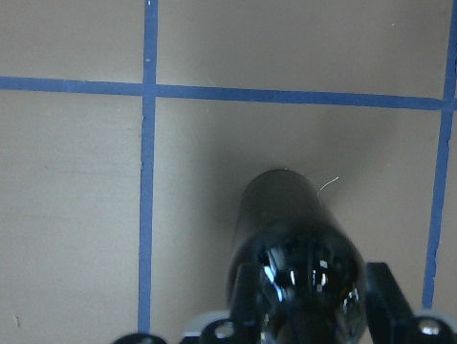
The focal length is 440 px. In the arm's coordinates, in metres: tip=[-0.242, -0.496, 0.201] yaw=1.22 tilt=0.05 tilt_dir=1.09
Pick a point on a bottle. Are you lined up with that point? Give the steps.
Bottle: at (291, 255)
Going straight down, the gripper lands at: (303, 256)
Gap right in the picture ≈ -0.005 m
Gap up in the picture ≈ 0.000 m
Picture right, in the arm's axes = (cos(yaw), sin(yaw)) = (cos(1.22), sin(1.22)) = (0.344, 0.939)
Picture up, in the arm's axes = (-sin(yaw), cos(yaw)) = (-0.939, 0.344)
Move = gap right × picture right + gap up × picture up = -0.005 × (0.344, 0.939) + 0.000 × (-0.939, 0.344) = (-0.002, -0.005) m
Goal = tip + move = (-0.242, -0.496) + (-0.002, -0.005) = (-0.244, -0.501) m
Length of the move = √((-0.002)² + (-0.005)²) = 0.005 m
Lined up (within 0.02 m)? 0.005 < 0.02, so yes
